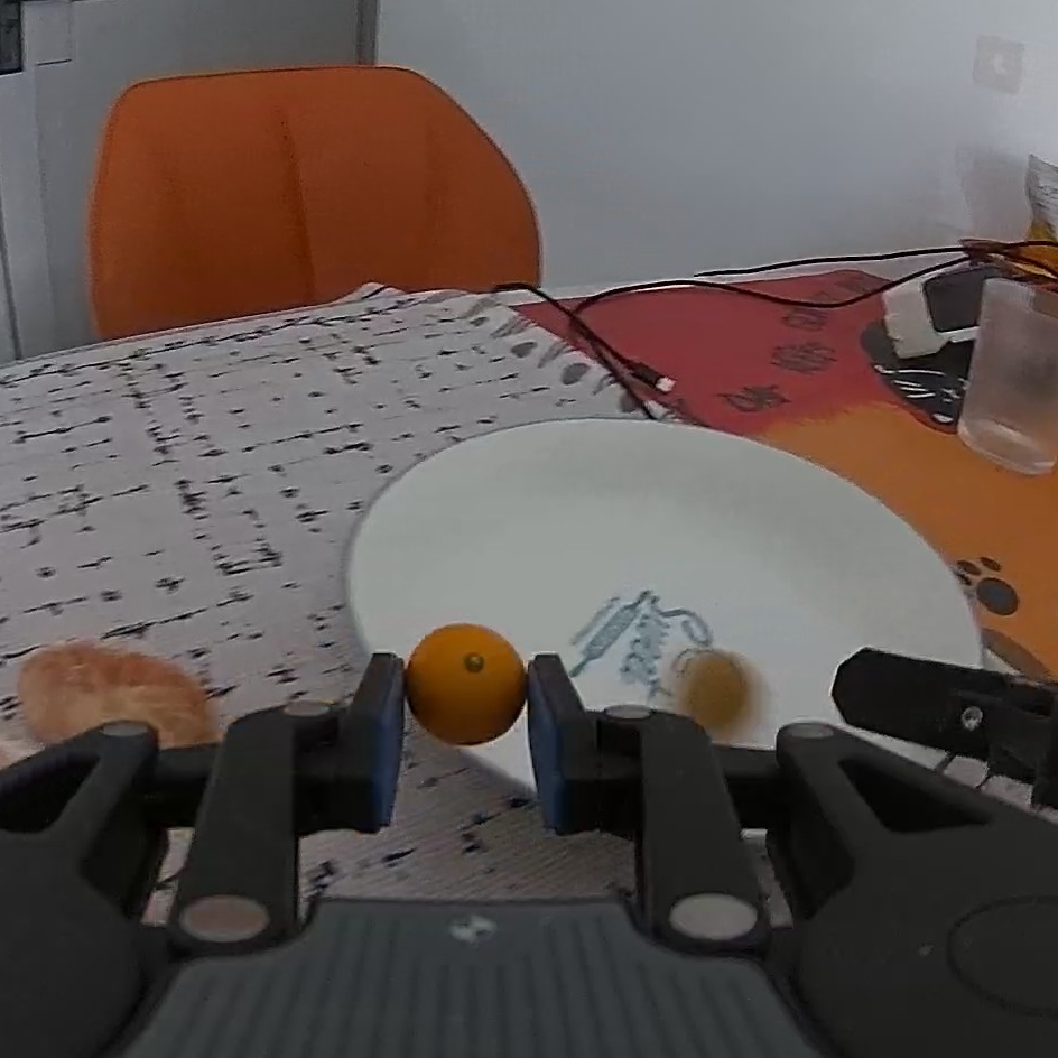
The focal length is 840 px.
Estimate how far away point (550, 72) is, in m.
1.19
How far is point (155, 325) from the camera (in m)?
0.66
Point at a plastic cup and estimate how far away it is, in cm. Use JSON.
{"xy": [1041, 346], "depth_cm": 38.9}
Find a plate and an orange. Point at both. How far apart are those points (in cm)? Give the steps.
Plate: at (619, 549), depth ≈ 31.3 cm
Orange: at (463, 676), depth ≈ 13.9 cm
Difference in the image plane ≈ 5.8 cm
Depth difference = 31.3 - 13.9 = 17.4 cm
Total distance = sqrt(difference in the image plane^2 + depth difference^2) = sqrt(5.8^2 + 17.4^2) = 18.3 cm
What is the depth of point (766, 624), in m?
0.28
